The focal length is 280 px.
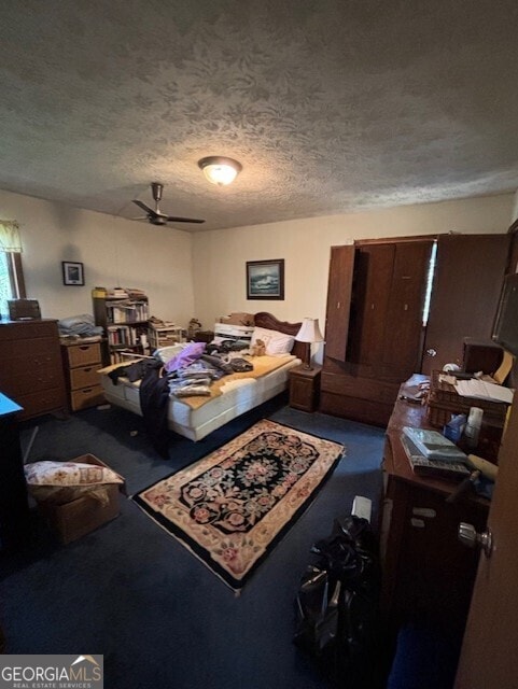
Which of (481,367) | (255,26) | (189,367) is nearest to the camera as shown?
(255,26)

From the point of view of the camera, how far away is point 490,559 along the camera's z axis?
27.3 inches

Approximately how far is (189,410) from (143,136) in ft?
6.42

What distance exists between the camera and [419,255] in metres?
2.77

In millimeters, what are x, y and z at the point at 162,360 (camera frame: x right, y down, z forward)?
(-1103, 178, 3207)

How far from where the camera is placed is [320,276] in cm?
386

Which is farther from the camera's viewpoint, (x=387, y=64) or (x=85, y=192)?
(x=85, y=192)

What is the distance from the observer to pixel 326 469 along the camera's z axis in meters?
2.37

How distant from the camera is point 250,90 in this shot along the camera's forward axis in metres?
1.37

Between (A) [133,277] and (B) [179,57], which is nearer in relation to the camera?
(B) [179,57]

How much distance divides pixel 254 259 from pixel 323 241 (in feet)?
3.62

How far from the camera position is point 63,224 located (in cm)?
342

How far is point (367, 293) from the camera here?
3062 millimetres

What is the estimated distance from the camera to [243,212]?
11.9 ft

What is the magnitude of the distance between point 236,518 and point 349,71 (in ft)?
8.13

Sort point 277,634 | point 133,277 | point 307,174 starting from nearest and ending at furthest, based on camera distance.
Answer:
point 277,634 → point 307,174 → point 133,277

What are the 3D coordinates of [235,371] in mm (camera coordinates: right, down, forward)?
(-267, 310, 3176)

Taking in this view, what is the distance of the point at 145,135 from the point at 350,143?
1326 millimetres

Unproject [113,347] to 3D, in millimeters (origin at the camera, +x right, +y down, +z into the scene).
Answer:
(-1962, 36, 3803)

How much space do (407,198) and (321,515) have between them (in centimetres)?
310

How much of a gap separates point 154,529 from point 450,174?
3.42 m

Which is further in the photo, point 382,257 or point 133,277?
point 133,277

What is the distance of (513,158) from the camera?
1987 mm
